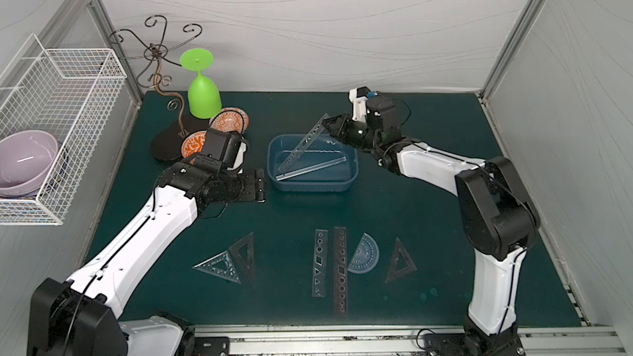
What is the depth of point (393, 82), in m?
1.228
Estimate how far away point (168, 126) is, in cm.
112.1
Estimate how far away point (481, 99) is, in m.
1.250
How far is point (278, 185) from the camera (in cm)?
99.7
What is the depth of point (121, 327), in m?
0.428
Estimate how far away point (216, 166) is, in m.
0.623
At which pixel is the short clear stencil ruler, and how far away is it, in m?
(320, 246), 0.905 m
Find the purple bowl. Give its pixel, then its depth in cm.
(16, 165), 62.3 cm
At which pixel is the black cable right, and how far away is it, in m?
(420, 331), 0.764 m
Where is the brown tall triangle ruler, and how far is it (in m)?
(243, 250), 0.895 m
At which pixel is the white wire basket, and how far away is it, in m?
(25, 153), 0.624 m
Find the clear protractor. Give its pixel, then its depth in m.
(367, 253), 0.890 m
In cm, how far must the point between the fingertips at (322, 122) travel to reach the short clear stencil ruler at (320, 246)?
31.2
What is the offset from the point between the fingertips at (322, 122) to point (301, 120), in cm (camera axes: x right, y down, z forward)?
-5.3, -0.9, 16.8
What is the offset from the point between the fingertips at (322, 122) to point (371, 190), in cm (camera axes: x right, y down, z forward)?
13.9, 18.8, 5.7
